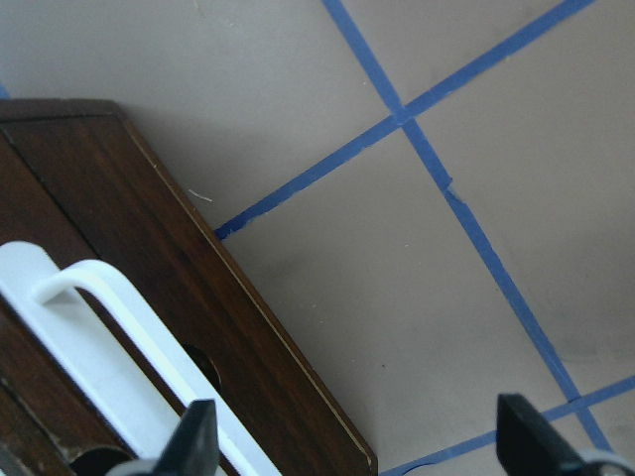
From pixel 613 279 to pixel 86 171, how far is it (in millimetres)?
337

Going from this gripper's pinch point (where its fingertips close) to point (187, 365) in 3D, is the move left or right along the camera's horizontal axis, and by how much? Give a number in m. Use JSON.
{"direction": "left", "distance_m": 0.068}

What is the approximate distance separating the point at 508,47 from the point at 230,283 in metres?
0.237

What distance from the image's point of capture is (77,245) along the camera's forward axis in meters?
0.224

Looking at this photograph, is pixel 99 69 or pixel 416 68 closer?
pixel 416 68

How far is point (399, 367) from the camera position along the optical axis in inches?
13.81

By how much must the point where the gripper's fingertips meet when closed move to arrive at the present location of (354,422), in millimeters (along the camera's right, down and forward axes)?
(15, 92, 212)

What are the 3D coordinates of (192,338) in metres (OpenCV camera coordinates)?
(-0.075, 0.059, 0.263)

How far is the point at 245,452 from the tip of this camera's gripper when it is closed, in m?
0.066

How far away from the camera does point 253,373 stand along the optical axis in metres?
0.294

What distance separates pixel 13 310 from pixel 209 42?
0.209 metres

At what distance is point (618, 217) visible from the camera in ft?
0.962

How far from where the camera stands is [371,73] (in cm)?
29.5

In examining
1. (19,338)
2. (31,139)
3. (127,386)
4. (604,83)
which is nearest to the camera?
(19,338)

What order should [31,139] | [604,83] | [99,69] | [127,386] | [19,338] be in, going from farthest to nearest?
[99,69], [604,83], [31,139], [127,386], [19,338]

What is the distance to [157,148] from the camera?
13.16 inches

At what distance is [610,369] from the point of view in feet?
1.058

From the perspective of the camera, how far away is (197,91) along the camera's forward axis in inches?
12.50

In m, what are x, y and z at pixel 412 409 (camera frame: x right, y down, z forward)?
(0.070, 0.136, 0.359)

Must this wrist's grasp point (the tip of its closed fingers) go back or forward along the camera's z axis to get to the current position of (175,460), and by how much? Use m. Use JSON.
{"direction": "back", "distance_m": 0.049}

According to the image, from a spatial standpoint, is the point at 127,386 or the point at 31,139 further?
the point at 31,139

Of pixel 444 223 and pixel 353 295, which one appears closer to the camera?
pixel 444 223

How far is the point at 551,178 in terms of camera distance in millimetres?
294

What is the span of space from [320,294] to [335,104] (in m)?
0.138

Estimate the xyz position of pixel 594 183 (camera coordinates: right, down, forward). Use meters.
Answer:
(0.172, -0.033, 0.290)

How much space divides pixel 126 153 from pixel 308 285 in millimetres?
156

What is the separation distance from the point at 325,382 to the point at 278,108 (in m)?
0.213
